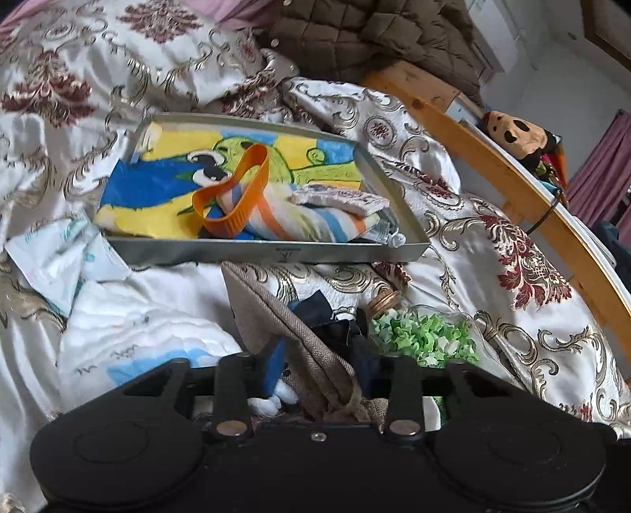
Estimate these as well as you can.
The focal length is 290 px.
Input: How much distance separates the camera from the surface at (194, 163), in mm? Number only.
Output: 347
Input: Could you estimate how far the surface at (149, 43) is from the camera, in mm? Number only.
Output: 317
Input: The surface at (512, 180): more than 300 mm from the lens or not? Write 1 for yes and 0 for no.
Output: 1
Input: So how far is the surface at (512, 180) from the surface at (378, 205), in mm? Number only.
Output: 360
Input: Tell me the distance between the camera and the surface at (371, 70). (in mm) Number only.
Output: 632
